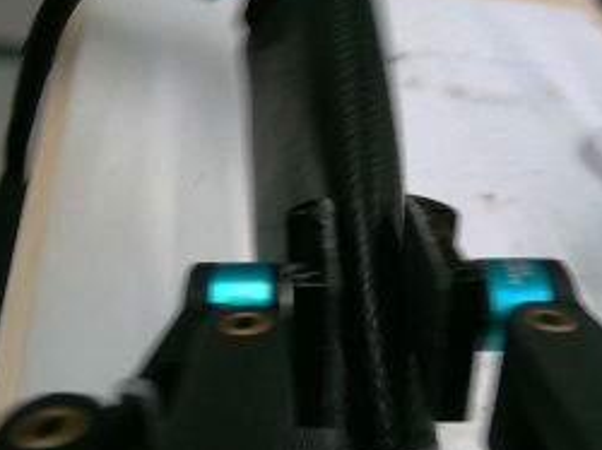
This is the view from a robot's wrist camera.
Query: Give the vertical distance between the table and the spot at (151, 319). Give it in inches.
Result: 0.0in
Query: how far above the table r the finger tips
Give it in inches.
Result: 4.8in
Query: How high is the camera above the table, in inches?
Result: 8.3in
